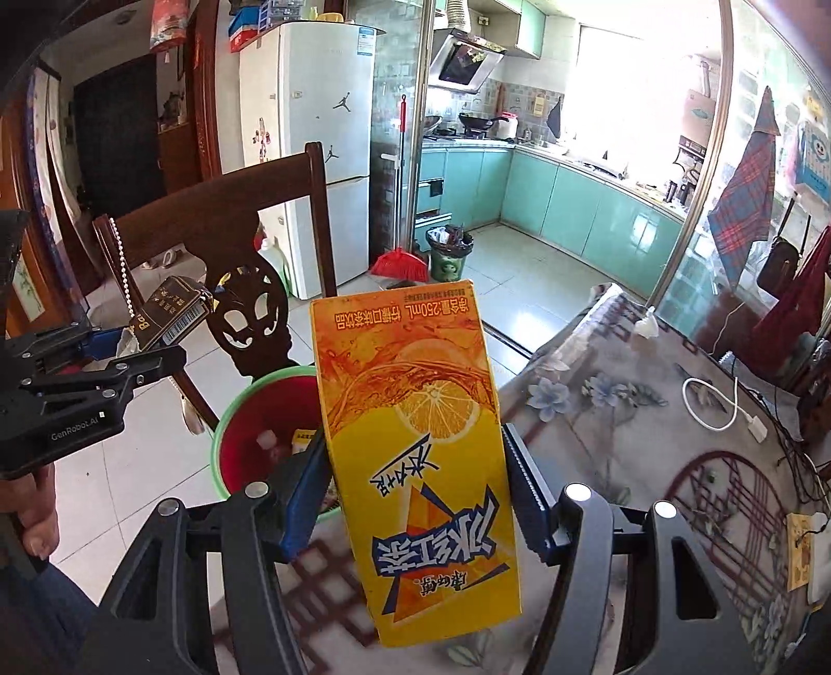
Query: Which half of the photo would a careless crop have to discard to lose the part of the bin seen at x=234, y=421, right or left?
Result: left
Query: If the camera wanted to lean toward the bin seen at x=234, y=421, which way would it lean, right or left?
Result: left
